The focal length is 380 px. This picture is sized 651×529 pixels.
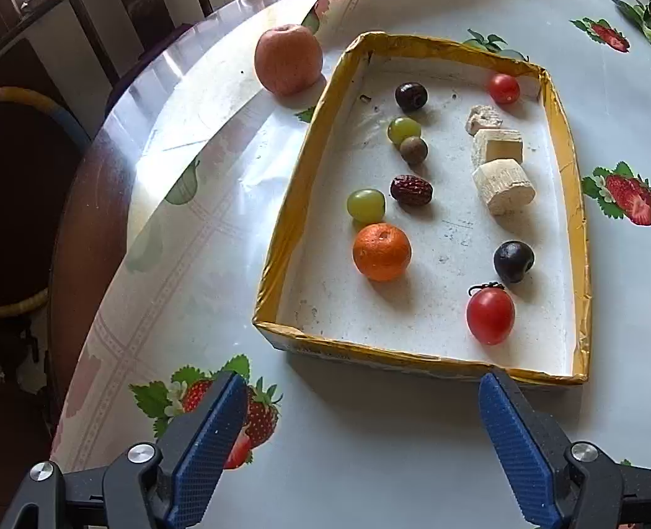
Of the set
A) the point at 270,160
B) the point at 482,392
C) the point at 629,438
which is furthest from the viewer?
the point at 270,160

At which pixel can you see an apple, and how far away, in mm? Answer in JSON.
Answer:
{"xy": [289, 58], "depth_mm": 318}

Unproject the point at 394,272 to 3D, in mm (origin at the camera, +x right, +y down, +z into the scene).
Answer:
(40, 5, 223)

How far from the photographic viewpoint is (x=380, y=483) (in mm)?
189

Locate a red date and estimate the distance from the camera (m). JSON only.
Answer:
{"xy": [411, 190], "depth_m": 0.256}

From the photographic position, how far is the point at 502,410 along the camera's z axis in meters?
0.091

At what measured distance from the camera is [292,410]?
0.717 ft

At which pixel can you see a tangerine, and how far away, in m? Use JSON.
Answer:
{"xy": [382, 252], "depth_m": 0.220}

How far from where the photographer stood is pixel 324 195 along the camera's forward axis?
0.279m

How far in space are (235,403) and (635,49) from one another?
0.579m

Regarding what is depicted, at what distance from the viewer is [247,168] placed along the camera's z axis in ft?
1.032

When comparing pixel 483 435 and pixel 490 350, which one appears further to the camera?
pixel 490 350

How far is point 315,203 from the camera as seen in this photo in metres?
0.272

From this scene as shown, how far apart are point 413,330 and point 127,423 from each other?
0.188 metres

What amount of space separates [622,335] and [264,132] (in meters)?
0.336

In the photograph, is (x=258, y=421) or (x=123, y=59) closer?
(x=258, y=421)

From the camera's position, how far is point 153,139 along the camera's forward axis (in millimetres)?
409

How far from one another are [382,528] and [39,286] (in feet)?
4.999

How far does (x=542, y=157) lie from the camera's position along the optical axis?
0.277m

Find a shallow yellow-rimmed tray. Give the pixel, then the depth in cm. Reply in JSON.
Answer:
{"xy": [292, 215], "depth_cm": 23.3}

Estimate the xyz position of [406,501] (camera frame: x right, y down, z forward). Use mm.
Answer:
(43, 133, 181)

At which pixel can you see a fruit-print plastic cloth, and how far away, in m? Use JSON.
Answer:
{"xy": [382, 519], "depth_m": 0.179}
